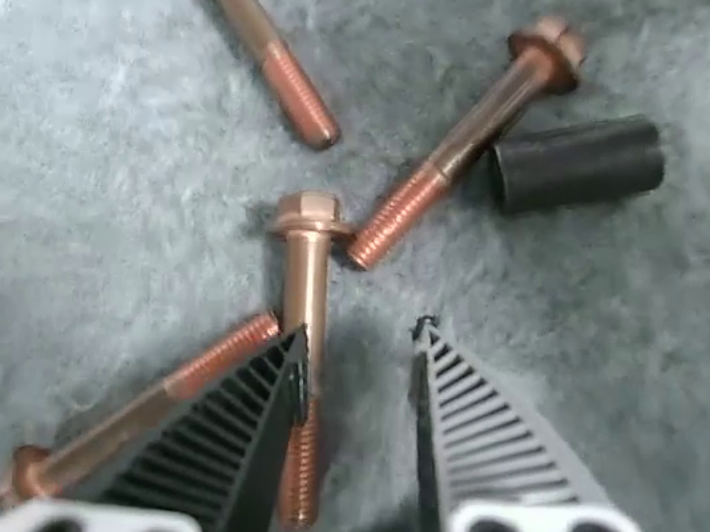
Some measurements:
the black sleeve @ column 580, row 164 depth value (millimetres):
133
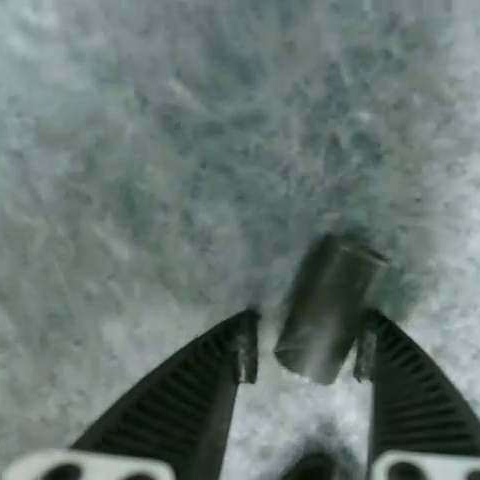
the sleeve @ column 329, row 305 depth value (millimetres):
115
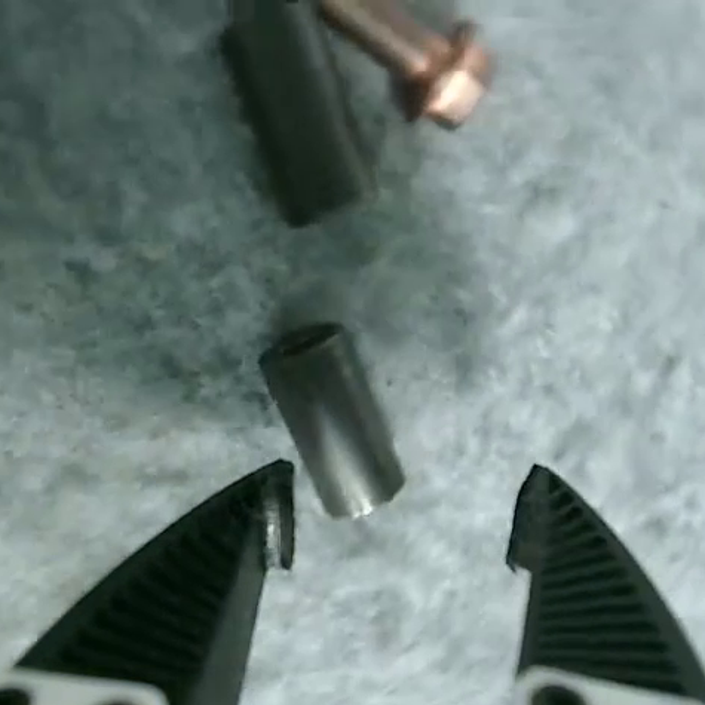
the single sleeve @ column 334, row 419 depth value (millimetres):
126
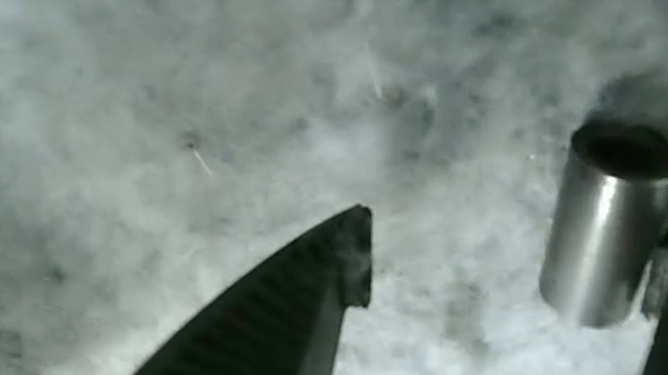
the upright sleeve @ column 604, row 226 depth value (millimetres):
105
